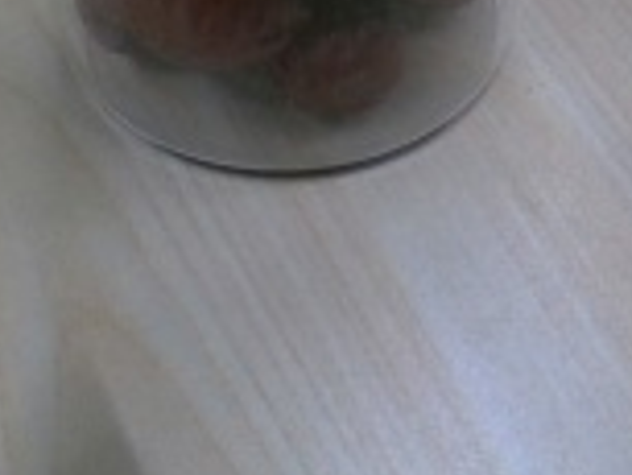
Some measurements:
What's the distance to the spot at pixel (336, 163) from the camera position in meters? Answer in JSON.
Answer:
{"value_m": 0.118}
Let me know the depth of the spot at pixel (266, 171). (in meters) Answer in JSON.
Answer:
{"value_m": 0.120}
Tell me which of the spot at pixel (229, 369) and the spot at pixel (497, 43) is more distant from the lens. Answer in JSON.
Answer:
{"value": "spot at pixel (497, 43)"}
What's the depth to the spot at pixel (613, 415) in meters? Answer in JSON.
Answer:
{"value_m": 0.100}
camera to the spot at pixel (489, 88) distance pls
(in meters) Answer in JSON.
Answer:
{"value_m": 0.127}
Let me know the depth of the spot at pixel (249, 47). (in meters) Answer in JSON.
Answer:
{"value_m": 0.104}
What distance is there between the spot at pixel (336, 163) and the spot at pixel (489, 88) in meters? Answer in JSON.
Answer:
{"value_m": 0.026}
